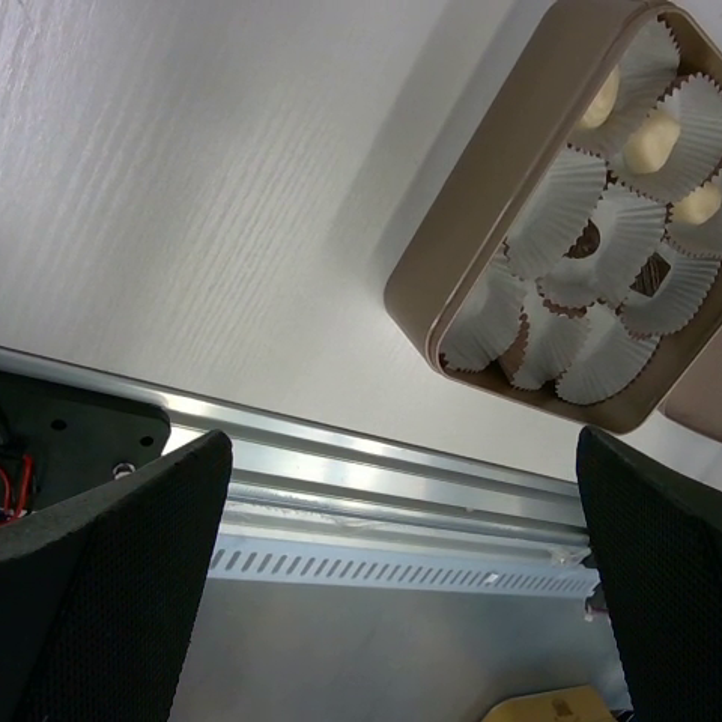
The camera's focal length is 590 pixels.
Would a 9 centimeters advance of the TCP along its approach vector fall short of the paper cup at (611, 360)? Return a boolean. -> true
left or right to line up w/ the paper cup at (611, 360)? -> right
